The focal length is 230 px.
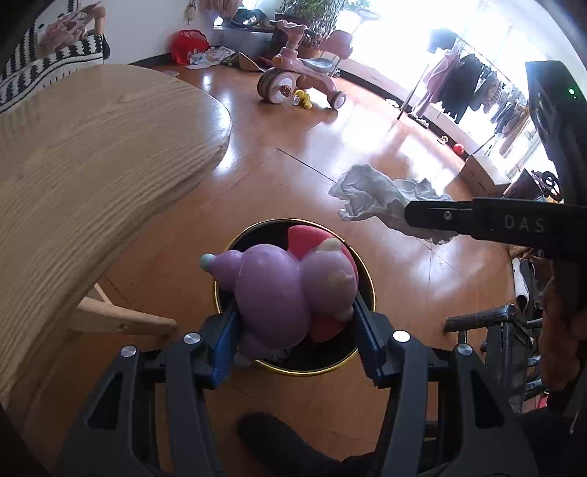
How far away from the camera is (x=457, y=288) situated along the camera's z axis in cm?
78.5

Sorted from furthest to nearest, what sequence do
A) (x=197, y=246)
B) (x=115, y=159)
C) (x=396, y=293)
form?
(x=396, y=293)
(x=197, y=246)
(x=115, y=159)

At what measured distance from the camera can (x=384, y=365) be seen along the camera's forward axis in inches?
2.61

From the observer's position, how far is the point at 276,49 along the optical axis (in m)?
1.592

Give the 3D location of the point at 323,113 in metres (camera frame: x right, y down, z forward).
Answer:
(0.191, -0.825, 1.320)

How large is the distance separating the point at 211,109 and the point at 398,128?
81.71 inches

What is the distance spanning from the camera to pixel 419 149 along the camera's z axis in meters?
1.610

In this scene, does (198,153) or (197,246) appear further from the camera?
(197,246)

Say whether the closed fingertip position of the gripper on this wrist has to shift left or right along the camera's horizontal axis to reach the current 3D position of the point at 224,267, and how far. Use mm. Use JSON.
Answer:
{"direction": "left", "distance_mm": 33}

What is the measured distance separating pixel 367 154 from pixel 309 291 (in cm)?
123.5

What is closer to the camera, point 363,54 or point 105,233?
point 105,233

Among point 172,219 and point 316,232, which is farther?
point 172,219

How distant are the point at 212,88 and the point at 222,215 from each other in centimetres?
105.4

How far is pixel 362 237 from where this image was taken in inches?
30.14

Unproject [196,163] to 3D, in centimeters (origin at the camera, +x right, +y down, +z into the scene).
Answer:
(-6.1, -4.7, 12.8)

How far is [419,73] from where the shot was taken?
187.6 cm

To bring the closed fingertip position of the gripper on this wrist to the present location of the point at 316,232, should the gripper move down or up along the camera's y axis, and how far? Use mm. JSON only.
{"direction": "up", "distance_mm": 38}

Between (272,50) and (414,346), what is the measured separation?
2.419 metres

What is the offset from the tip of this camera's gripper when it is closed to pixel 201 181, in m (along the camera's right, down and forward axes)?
(-0.061, -0.073, 0.007)

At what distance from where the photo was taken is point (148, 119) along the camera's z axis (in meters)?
0.139

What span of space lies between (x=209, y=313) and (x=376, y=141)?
1.382 meters

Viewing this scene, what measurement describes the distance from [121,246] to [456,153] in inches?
125.78

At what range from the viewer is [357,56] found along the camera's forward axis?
6.924 feet

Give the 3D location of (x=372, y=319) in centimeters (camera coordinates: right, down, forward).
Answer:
(3.4, 3.6, 9.0)

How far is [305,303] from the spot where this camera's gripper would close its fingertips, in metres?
0.037

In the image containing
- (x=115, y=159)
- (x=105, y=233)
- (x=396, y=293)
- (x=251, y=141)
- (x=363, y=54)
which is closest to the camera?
(x=105, y=233)

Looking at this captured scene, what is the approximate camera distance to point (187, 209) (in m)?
0.615
